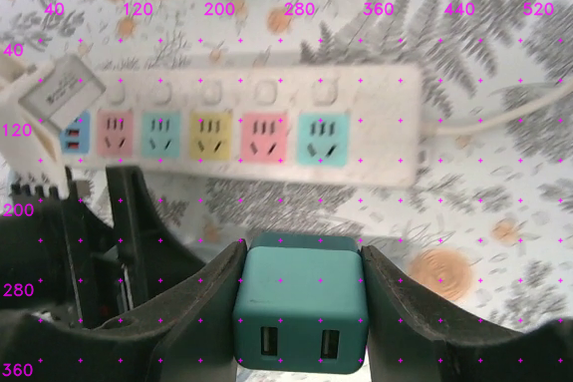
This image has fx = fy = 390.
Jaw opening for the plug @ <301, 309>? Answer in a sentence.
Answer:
The true width of the plug @ <301, 309> is 3.9cm.
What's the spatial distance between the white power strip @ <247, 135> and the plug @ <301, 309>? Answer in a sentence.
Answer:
The estimated distance from the plug @ <301, 309> to the white power strip @ <247, 135> is 18.4cm.
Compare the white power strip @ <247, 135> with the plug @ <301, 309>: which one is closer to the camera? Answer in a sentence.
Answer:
Looking at the white power strip @ <247, 135> and the plug @ <301, 309>, what sits nearer the lens is the plug.
